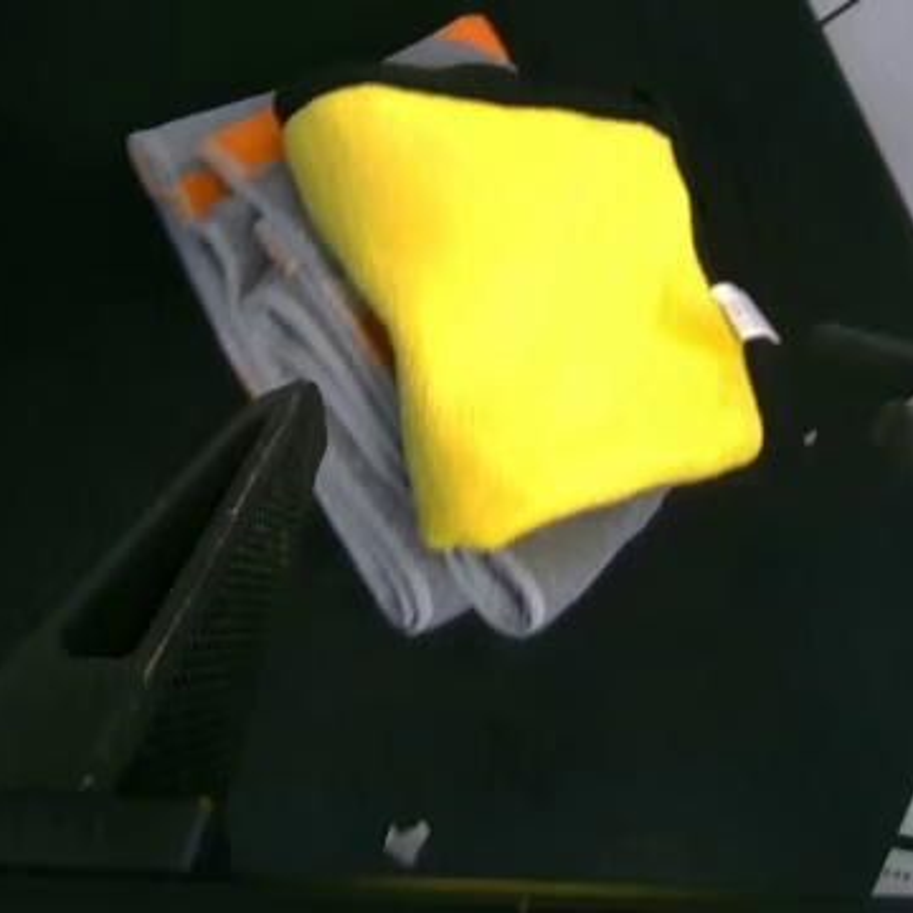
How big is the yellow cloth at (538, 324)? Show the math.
True span ≈ 12.6 cm
Endpoints: (461, 100), (600, 502)
Span in the image = √((600 − 461)² + (502 − 100)²) = 425 px
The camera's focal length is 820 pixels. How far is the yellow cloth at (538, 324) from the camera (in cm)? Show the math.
Distance from the camera = focal length × true span / span in the image = 820 × 12.6 / 425 = 24.3 cm
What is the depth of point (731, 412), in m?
0.283
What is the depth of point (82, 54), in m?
0.258
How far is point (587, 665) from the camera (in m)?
0.335
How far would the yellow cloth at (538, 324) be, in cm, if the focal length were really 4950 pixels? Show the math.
Distance from the camera = focal length × true span / span in the image = 4950 × 12.6 / 425 = 146.8 cm
